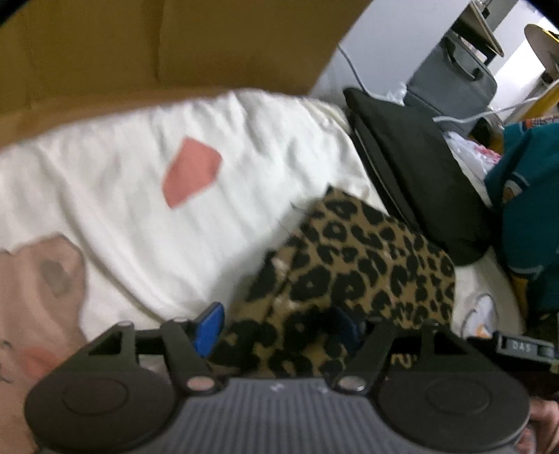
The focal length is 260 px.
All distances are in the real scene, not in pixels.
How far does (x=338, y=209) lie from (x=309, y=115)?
0.17 m

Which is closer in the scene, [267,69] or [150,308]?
[150,308]

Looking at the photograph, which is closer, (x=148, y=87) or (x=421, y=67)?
(x=148, y=87)

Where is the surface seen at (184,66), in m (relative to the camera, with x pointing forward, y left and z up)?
(0.264, 0.120, 0.234)

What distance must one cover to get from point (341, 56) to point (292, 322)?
14.82 inches

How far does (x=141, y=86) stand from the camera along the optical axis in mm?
269

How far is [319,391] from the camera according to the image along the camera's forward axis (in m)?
0.06

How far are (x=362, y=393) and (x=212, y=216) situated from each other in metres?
0.18

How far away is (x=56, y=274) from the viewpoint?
0.14m

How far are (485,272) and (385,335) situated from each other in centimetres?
40.1

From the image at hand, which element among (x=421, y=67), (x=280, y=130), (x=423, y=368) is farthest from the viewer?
(x=421, y=67)

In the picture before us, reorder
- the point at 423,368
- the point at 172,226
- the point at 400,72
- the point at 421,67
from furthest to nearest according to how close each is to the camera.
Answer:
the point at 421,67, the point at 400,72, the point at 172,226, the point at 423,368

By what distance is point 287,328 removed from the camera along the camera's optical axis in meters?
0.14

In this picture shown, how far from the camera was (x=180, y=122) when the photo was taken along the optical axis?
242mm

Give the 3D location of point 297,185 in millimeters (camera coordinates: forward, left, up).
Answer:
(256, -21, 61)

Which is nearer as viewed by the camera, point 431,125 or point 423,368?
point 423,368

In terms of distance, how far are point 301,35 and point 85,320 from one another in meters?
0.38

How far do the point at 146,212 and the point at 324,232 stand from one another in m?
0.14

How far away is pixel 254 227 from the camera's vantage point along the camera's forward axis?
0.724 feet

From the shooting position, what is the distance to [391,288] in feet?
0.63

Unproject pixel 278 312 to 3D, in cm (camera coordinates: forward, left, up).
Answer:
(14.7, -0.1, -3.9)

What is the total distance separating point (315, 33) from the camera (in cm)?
24.8

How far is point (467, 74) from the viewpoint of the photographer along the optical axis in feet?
1.54
